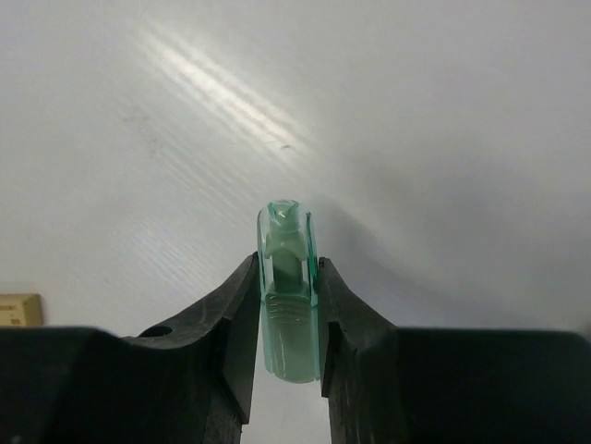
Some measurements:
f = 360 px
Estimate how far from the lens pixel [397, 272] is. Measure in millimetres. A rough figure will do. 194 mm.
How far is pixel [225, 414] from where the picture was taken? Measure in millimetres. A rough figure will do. 80 mm.
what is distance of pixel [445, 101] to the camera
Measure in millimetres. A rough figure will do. 178 mm.
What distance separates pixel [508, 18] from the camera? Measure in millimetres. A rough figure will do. 169 mm.
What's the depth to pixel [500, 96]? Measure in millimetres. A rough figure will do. 175 mm.
